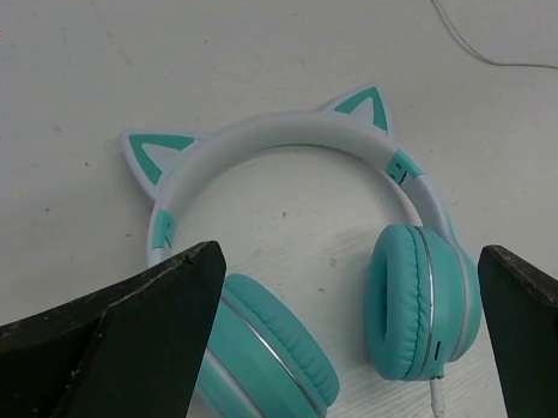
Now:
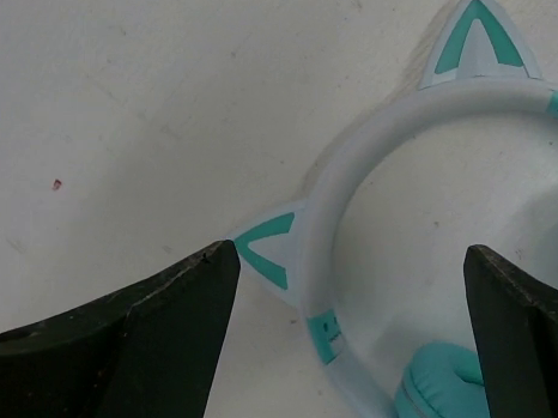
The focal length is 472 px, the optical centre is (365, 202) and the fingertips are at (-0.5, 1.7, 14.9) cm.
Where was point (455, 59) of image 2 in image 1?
[349, 109]
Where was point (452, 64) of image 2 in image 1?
[346, 110]
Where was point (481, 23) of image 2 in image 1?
[372, 100]
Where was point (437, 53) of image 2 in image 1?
[340, 100]
